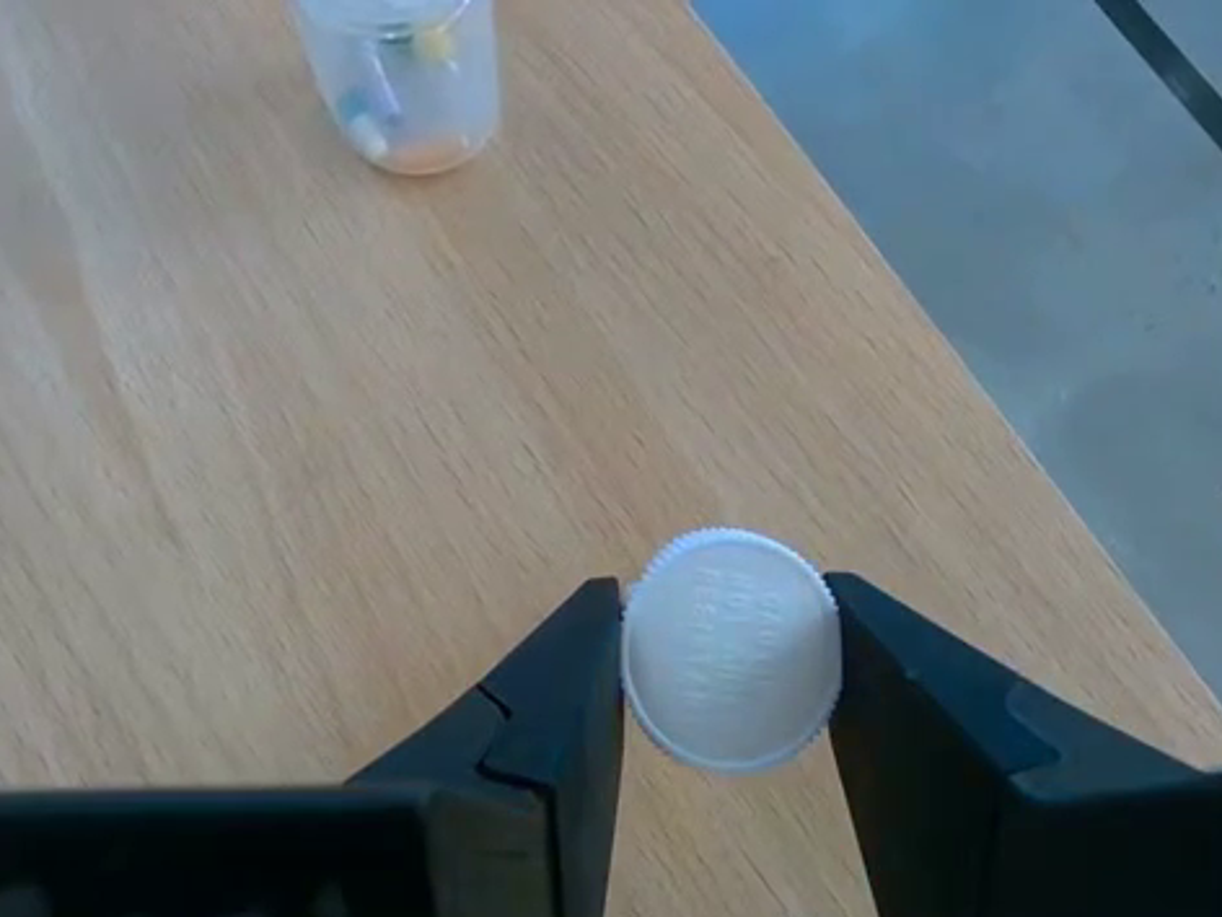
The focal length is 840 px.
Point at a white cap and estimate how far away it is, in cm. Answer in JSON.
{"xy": [731, 612], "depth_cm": 9.4}
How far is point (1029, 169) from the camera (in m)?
1.391
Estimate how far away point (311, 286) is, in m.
0.160
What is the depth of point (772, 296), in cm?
17.1
